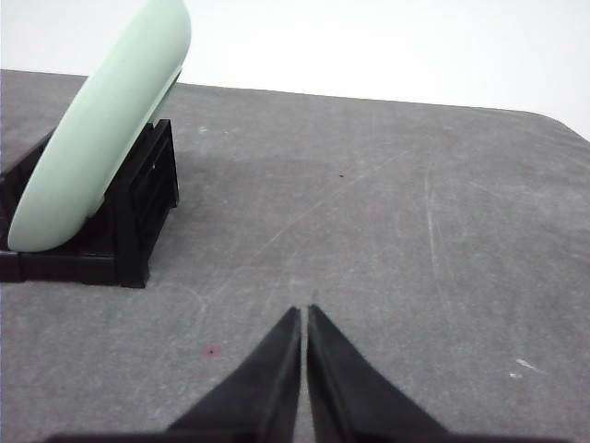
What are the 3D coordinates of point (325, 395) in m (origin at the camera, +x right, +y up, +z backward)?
(0.004, -0.032, -0.076)

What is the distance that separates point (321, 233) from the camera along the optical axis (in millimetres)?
359

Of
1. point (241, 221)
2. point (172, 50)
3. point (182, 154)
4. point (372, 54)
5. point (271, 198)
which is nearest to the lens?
point (172, 50)

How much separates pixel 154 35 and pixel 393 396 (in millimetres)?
217

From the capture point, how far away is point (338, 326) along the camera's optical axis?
27.3cm

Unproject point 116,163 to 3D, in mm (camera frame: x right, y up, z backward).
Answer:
(-101, 31, -228)

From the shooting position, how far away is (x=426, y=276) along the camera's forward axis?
0.323 meters

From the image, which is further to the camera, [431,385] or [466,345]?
[466,345]

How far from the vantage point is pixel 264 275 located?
30.8cm

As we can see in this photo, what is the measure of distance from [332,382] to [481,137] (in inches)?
23.03

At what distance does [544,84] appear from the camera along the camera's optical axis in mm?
674

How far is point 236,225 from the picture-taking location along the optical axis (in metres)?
0.360

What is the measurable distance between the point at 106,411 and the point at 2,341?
3.33 inches

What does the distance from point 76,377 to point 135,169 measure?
12.5 centimetres

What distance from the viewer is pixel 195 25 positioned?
2.081ft

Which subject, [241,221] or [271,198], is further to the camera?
[271,198]

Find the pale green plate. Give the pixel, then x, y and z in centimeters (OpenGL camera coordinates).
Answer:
(102,128), at (-9.8, 4.5, -20.5)

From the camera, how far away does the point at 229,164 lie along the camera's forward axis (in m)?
0.453
